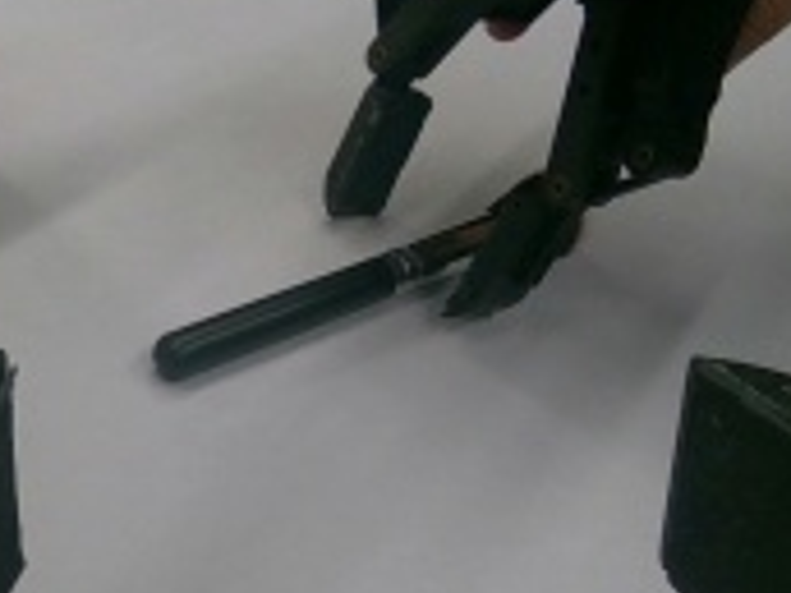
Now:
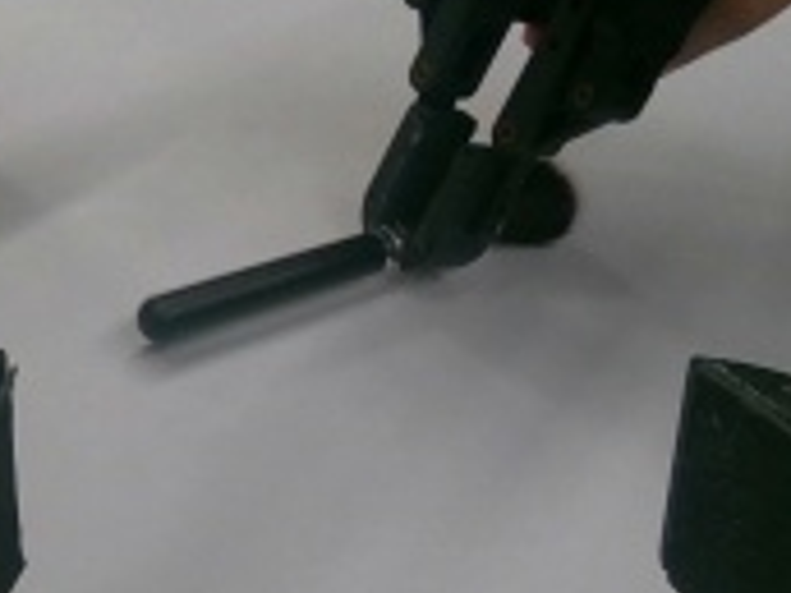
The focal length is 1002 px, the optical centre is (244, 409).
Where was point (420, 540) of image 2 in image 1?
[421, 542]
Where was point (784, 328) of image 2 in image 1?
[785, 330]
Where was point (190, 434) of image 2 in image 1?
[191, 437]
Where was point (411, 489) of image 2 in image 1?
[412, 491]
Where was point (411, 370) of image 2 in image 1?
[412, 372]
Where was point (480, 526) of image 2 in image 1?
[481, 528]
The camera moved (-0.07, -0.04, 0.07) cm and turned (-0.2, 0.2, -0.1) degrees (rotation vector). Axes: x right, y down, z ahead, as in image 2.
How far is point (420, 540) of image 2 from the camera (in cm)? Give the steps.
Same point in image 1: (421, 542)
Lens distortion: small
Without the rotation = (421, 542) rotated by (0.2, -0.2, 0.1) degrees = (417, 539)
Disparity in x = 417 - 420 = -3 px, too small to triangulate
Depth by eye ≈ 22.7 cm
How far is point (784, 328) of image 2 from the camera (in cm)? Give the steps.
Same point in image 1: (785, 330)
Lens distortion: small
Without the rotation = (785, 330) rotated by (0.2, -0.2, 0.1) degrees = (781, 328)
Disparity in x = 781 - 784 = -3 px, too small to triangulate
Depth by eye ≈ 31.1 cm
